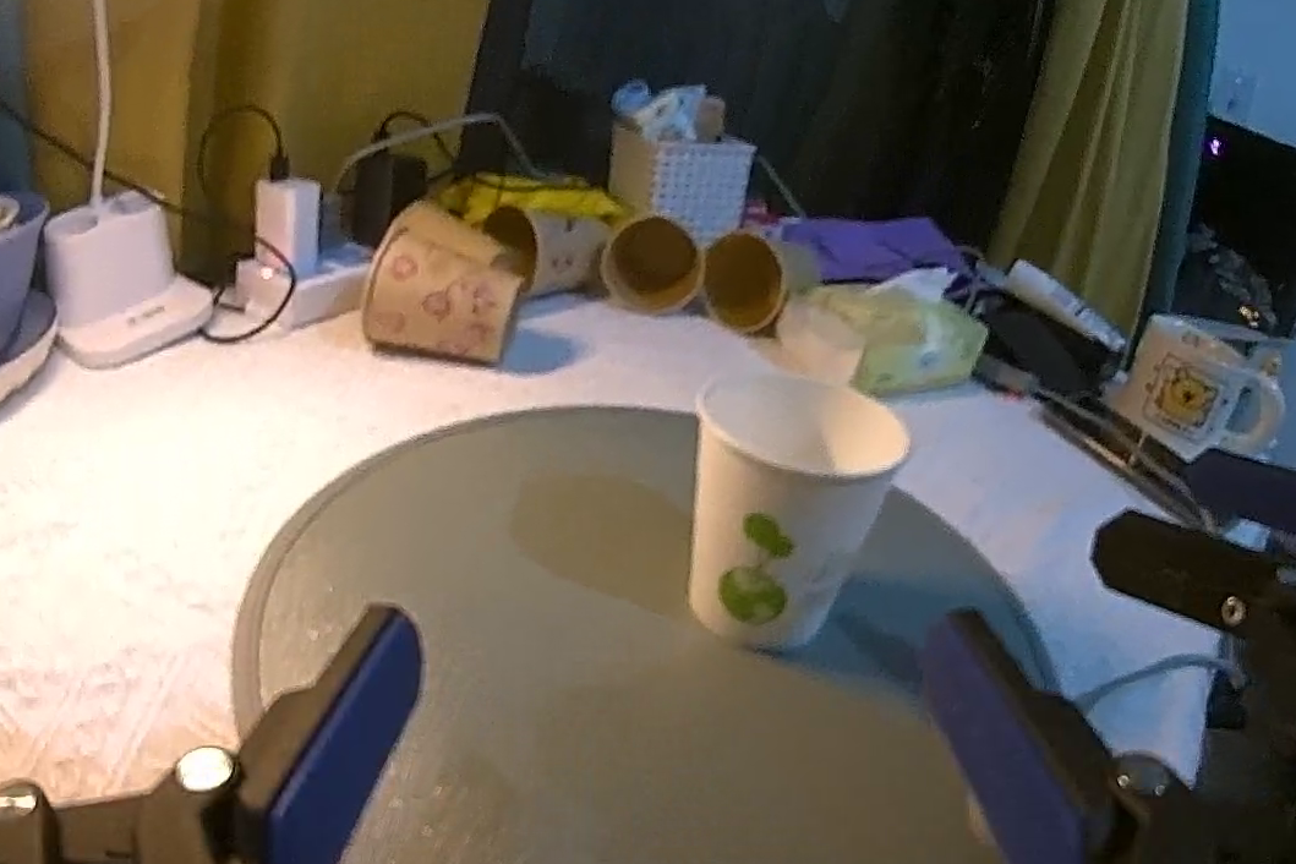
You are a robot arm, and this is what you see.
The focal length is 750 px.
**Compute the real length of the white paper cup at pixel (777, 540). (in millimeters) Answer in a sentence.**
Judging from the image, the white paper cup at pixel (777, 540) is about 99 millimetres long.

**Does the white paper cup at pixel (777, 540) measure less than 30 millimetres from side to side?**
no

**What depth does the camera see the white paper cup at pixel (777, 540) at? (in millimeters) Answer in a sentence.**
The distance between the lens and the white paper cup at pixel (777, 540) is 232 millimetres.

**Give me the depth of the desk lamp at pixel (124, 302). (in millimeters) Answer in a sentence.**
In this image, the depth of the desk lamp at pixel (124, 302) is roughly 376 millimetres.

